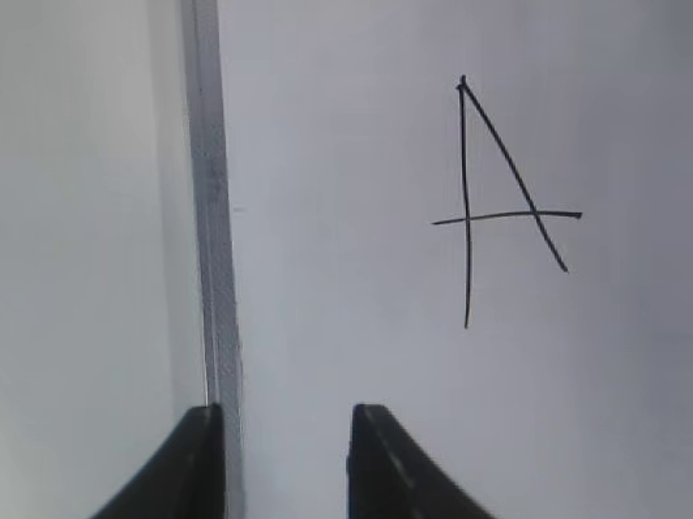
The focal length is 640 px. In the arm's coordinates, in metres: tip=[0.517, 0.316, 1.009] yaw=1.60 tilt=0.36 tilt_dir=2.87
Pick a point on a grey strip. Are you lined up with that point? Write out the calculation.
Grey strip: at (201, 37)
Spot straight below the gripper: (239, 339)
Gap right in the image ≈ -0.021 m
Gap up in the image ≈ 0.154 m
Image right, in the arm's axes = (cos(yaw), sin(yaw)) = (cos(1.60), sin(1.60)) = (-0.029, 1.000)
Image up, in the arm's axes = (-sin(yaw), cos(yaw)) = (-1.000, -0.029)
Move = gap right × image right + gap up × image up = -0.021 × (-0.029, 1.000) + 0.154 × (-1.000, -0.029) = (-0.153, -0.025) m
Target = tip + move = (0.517, 0.316) + (-0.153, -0.025) = (0.364, 0.291) m
Length of the move = √((-0.153)² + (-0.025)²) = 0.155 m
Lined up (within 0.02 m)? 0.155 ≥ 0.02, so no
